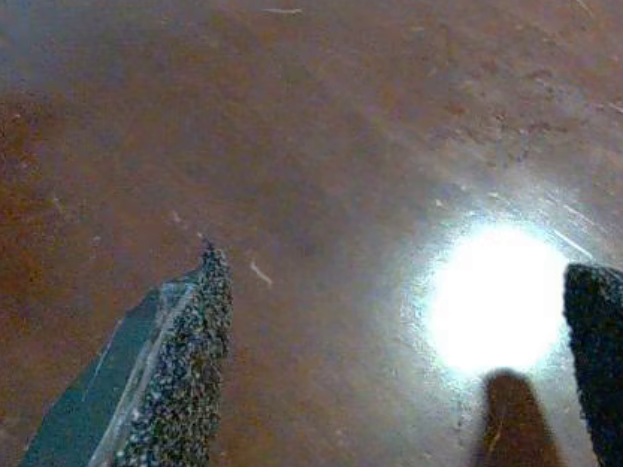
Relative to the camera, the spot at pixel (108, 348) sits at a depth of 8.0 centimetres.
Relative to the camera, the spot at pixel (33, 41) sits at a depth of 16.3 centimetres.
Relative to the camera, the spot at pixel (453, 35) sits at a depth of 17.3 centimetres.
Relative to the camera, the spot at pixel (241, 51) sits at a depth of 16.4 centimetres.
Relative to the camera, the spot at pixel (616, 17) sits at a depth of 17.9 centimetres.
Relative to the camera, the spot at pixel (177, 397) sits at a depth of 8.0 centimetres.
